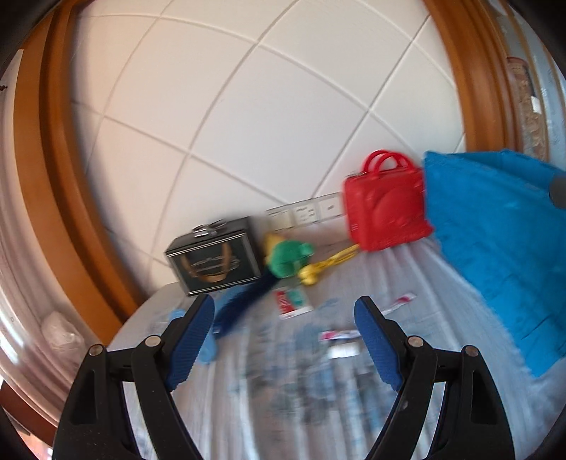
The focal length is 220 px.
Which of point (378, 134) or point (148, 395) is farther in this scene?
point (378, 134)

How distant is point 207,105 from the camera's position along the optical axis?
1.770 ft

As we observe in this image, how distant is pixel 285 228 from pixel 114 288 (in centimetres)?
70.4

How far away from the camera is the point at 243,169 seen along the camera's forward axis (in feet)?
2.088

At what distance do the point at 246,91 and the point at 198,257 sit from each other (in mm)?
520

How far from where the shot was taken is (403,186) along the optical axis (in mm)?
530

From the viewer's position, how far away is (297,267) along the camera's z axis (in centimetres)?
59.9

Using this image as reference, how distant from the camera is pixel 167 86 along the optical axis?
0.490 meters

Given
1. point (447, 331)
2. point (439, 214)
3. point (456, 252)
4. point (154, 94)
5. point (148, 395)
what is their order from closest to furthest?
point (148, 395) < point (447, 331) < point (456, 252) < point (439, 214) < point (154, 94)

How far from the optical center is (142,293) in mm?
760

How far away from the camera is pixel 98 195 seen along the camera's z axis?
0.600 meters

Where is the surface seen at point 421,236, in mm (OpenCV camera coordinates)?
(449, -10, 601)

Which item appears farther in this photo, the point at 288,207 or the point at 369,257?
the point at 288,207

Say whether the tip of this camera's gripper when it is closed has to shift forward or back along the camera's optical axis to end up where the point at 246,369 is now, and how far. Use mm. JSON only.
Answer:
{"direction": "forward", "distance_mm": 258}

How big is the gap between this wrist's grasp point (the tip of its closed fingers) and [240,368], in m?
0.360

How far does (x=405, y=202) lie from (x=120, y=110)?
0.967m

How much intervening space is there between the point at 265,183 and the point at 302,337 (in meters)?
0.456

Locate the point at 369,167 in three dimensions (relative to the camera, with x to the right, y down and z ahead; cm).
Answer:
(26.6, -22.0, 60.3)

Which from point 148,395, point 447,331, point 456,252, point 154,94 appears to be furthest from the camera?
point 154,94

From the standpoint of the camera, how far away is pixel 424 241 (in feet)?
1.989

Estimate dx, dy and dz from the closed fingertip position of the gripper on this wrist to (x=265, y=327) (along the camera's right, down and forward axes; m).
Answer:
(-0.040, 0.175, 0.358)

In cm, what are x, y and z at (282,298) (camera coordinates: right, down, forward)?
(0.0, 15.0, 54.2)

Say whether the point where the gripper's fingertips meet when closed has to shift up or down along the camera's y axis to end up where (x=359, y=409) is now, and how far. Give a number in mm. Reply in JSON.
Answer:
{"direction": "down", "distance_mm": 242}

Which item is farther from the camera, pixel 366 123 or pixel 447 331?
pixel 366 123

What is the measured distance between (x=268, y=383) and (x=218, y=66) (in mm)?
828

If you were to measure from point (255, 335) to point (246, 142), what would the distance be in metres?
0.533

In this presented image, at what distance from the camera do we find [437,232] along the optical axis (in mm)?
476
